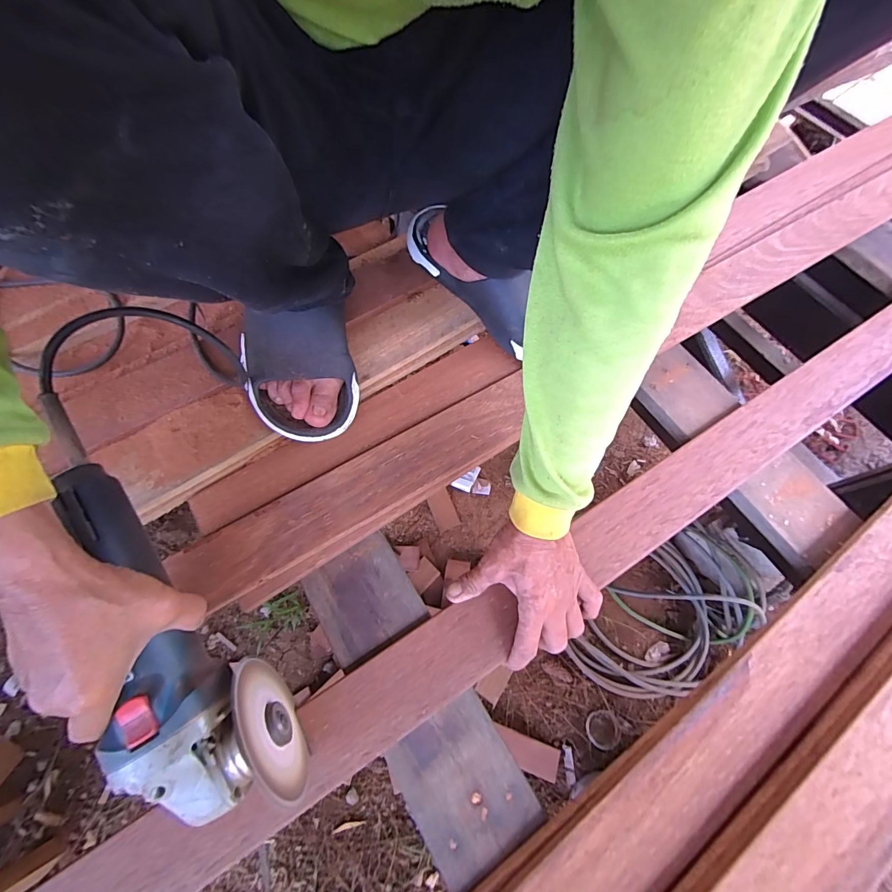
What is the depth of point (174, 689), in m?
0.26
